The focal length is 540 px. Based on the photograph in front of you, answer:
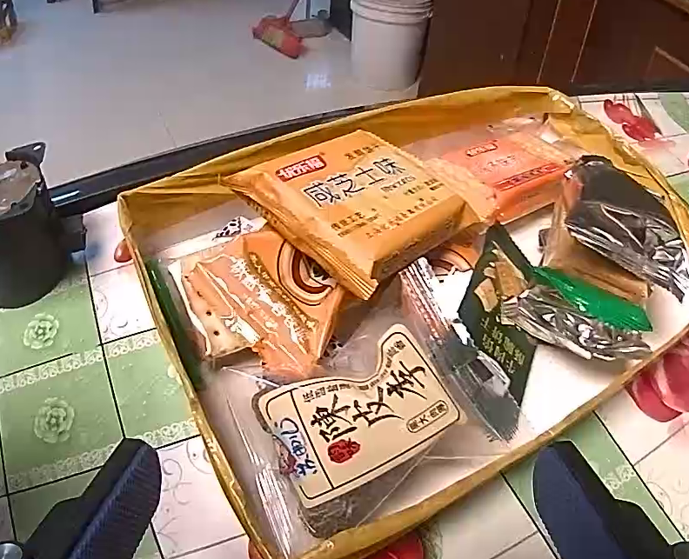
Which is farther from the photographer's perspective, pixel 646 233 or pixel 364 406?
pixel 646 233

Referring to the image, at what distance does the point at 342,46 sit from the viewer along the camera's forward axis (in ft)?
7.168

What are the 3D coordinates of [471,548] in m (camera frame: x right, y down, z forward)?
(0.048, 0.101, 0.180)

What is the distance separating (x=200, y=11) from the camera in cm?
246.5

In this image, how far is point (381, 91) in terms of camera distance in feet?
6.270

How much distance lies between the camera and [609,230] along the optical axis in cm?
20.5

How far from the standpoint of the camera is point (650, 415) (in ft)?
0.731

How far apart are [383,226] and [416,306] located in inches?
1.38

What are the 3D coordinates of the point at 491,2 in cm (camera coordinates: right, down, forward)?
(42.8, -81.4, 137.7)

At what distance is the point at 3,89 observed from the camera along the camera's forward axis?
6.281ft

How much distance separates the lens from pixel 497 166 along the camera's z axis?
0.296m

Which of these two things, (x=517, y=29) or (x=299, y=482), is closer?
(x=299, y=482)

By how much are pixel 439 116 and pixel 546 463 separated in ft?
0.813

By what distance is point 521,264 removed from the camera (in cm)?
24.5

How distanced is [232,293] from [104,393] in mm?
74

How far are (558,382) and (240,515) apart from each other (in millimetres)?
155

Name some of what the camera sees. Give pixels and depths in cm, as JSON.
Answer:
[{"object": "shallow yellow tray", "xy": [584, 383], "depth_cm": 23.2}, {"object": "orange cracker pack", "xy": [361, 206], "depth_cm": 21.4}, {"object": "grey motor", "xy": [0, 232], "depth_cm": 20.8}, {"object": "white bucket", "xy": [389, 32], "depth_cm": 175.2}]

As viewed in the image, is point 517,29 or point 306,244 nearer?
point 306,244
